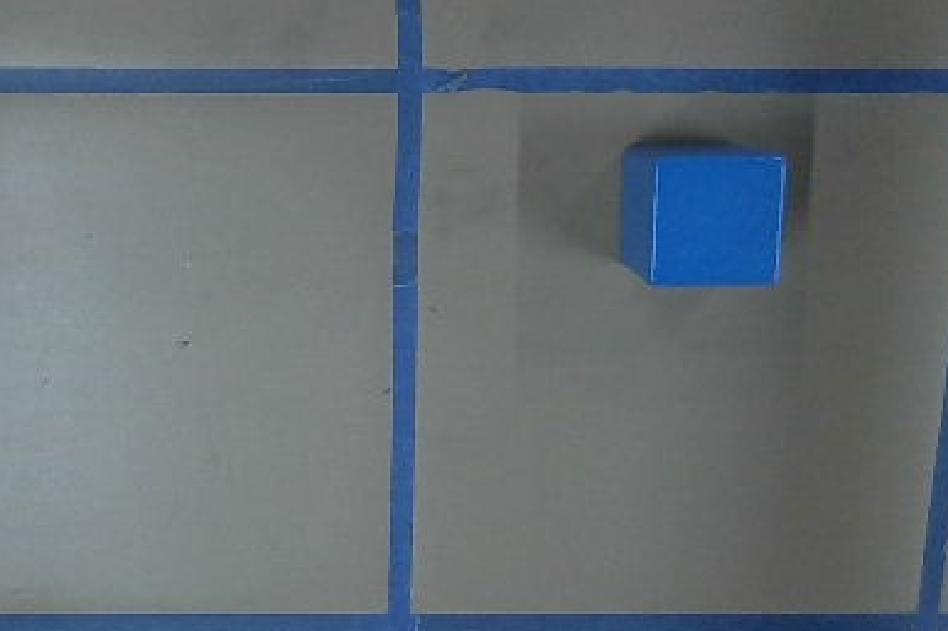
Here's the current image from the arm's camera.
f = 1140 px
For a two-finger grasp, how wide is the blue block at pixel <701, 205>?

60 millimeters

